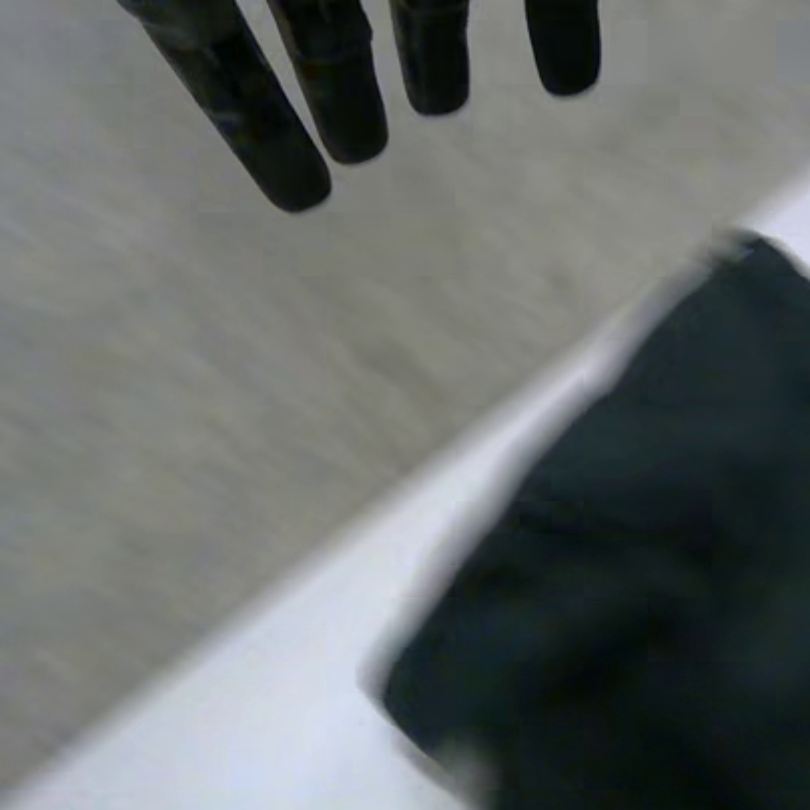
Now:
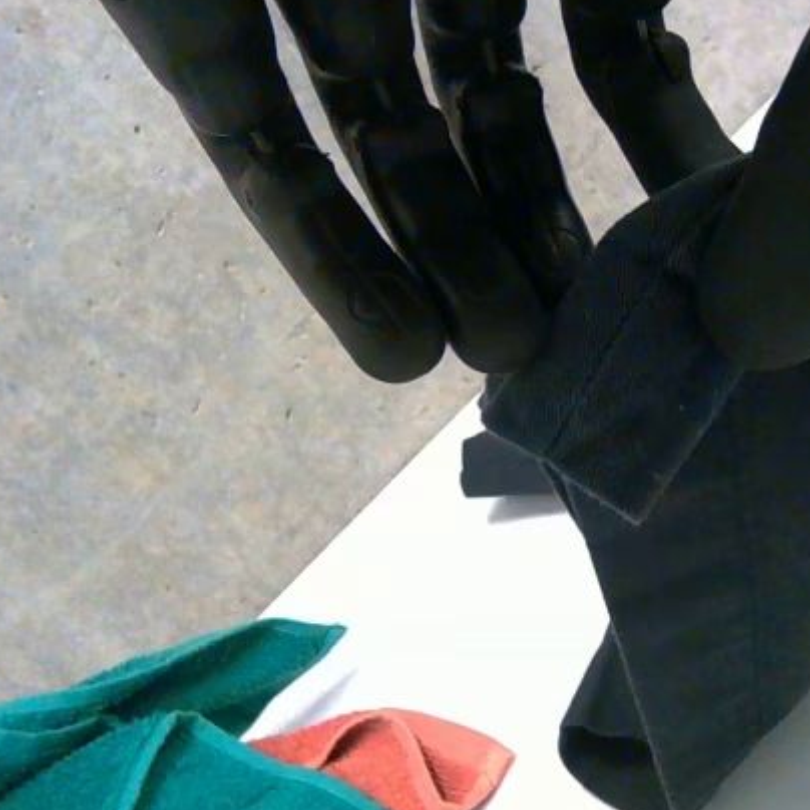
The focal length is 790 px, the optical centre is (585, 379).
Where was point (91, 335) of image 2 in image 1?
out of view
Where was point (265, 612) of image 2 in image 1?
[60, 767]
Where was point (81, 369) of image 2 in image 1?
out of view
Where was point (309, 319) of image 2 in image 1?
[171, 453]
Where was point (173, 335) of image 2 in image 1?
[16, 457]
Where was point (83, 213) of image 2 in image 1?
out of view
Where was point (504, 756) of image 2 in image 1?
out of view
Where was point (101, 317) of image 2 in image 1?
out of view
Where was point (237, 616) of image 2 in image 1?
[26, 767]
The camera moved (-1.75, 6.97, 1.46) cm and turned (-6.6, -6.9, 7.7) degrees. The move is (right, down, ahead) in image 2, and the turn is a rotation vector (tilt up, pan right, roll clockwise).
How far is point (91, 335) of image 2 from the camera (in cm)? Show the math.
Same point in image 1: out of view, so can't triangulate
Estimated depth ≈ 55.3 cm
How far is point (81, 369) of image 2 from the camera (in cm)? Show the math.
Same point in image 1: out of view, so can't triangulate
Estimated depth ≈ 55.3 cm
